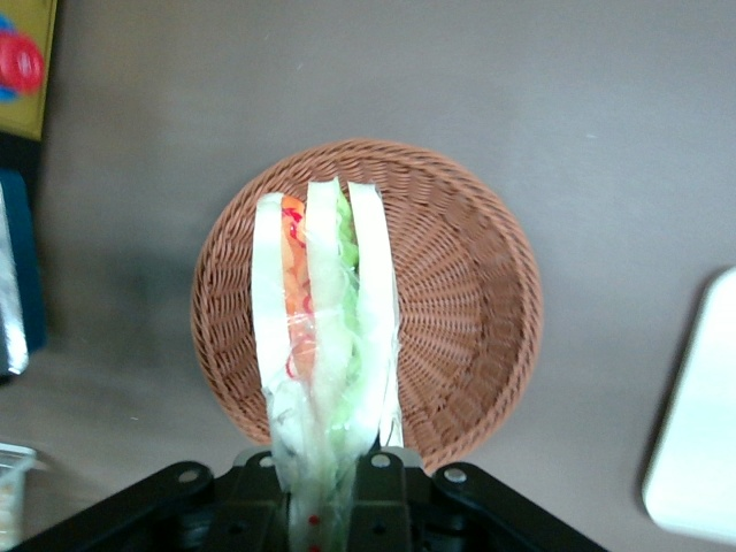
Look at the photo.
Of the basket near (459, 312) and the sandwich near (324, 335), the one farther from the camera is the basket.
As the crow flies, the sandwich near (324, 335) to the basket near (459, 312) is 12 inches.
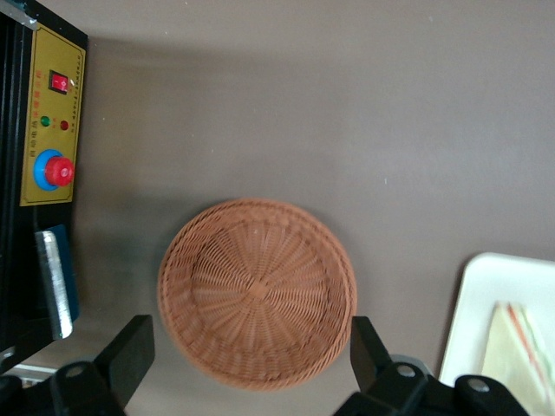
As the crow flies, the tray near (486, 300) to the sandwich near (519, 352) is 4 inches.
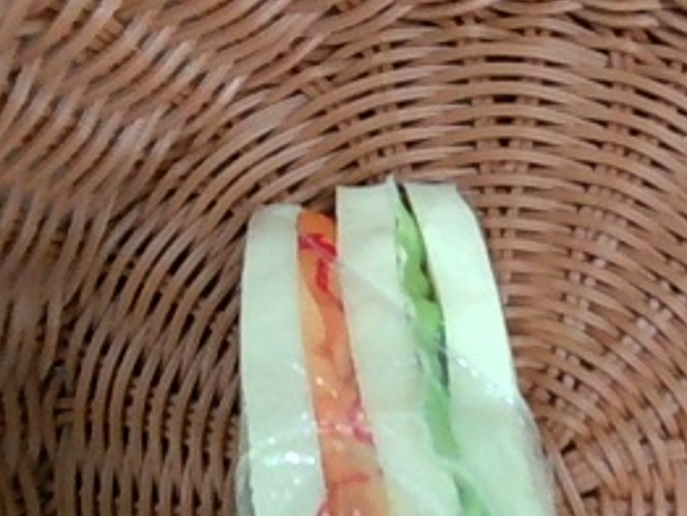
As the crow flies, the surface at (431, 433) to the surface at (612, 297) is 3 inches.
